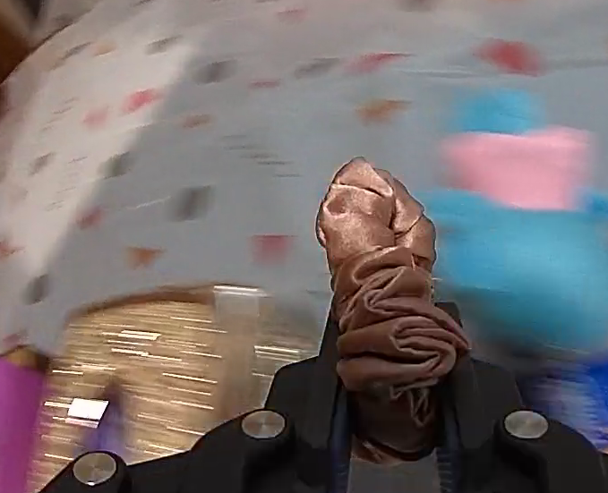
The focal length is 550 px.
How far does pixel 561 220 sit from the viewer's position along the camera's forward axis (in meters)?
0.191

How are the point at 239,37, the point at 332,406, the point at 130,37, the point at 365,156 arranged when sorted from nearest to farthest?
the point at 332,406, the point at 365,156, the point at 239,37, the point at 130,37

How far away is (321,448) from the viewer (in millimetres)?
88

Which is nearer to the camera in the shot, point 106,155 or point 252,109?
point 252,109

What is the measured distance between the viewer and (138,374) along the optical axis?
210 mm

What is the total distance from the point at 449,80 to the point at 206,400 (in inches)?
9.87

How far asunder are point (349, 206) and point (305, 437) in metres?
0.046

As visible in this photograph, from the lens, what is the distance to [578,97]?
10.66 inches

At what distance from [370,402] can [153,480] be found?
44mm

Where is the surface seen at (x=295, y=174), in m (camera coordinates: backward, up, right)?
(-0.366, 0.047, -0.006)

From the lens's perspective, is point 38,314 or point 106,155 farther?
point 106,155

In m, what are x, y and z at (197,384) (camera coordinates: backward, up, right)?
(-0.194, -0.050, -0.039)

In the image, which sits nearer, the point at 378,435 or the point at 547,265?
the point at 378,435

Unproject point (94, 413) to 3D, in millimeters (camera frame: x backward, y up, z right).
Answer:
(-214, -72, -89)

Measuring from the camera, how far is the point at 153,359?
0.210m

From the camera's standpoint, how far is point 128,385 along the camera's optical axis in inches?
8.27

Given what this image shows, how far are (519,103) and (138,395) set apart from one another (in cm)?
23.5

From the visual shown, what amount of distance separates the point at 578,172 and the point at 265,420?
0.747ft

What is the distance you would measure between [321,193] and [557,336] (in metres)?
0.189

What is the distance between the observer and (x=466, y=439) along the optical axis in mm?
89

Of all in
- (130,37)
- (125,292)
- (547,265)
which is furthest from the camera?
(130,37)

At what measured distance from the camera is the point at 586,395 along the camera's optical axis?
18.6cm

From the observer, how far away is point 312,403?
99 millimetres
